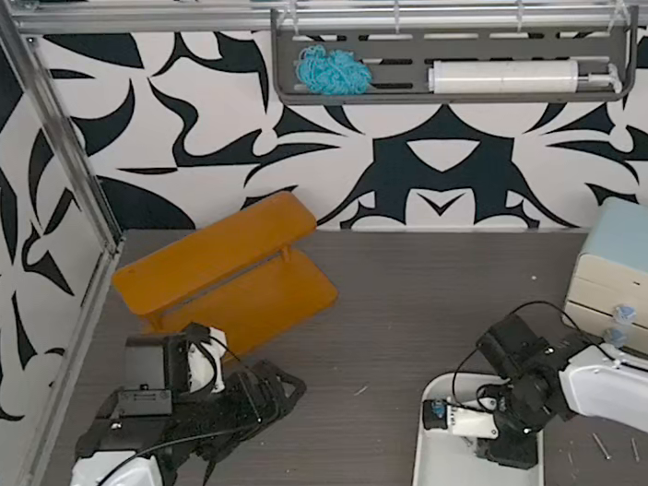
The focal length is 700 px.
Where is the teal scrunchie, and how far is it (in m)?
(335, 72), 0.919 m
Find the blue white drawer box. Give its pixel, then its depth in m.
(639, 279), 0.968 m
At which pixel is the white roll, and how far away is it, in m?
(446, 77), 0.916 m
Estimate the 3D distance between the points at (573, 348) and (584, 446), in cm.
30.5
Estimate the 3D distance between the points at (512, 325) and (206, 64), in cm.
59.6
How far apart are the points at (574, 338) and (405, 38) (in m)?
0.488
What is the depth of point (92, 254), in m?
1.239
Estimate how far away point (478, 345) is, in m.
0.821
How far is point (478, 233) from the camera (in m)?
1.243
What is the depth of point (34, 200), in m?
1.040
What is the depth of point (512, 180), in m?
1.180
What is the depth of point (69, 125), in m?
1.078
